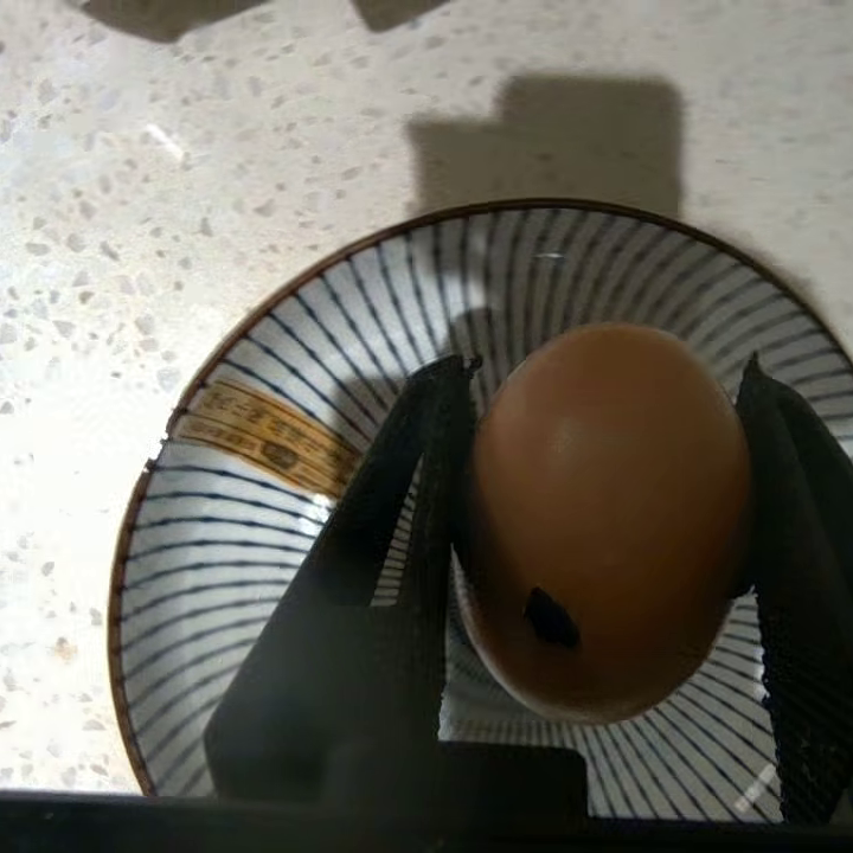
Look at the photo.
- I'd like to know the width of the egg. Use cm. Leave out the unit.
= 3.7
- Compute the real length of the egg. Use cm. Leave out the unit.
= 5.5
- What is the true 3D distance from the egg at <602, 549> to the blue-and-white striped plate at <496, 274>? Use cm. Leave out the unit.
= 8.5
- The blue-and-white striped plate is how far from the camera? Use cm. Leave out the unit.
= 16.2
